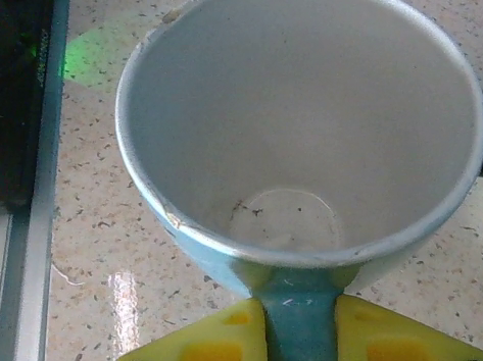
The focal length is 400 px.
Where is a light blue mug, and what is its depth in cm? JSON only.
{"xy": [301, 118], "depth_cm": 13.3}
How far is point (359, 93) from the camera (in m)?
0.12
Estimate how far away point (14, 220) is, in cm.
18.6
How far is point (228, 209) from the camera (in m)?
0.14
